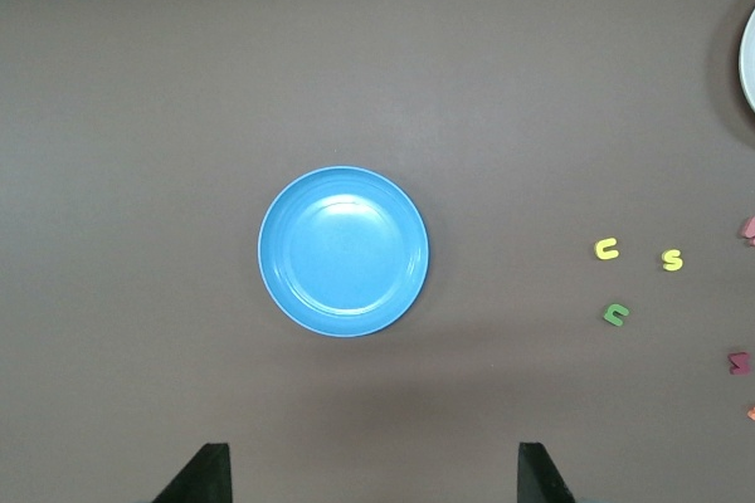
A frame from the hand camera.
For this frame, decide whether the end effector is aligned with the blue plate at pixel [342, 250] to within 50 mm. Answer yes or no.
=> no
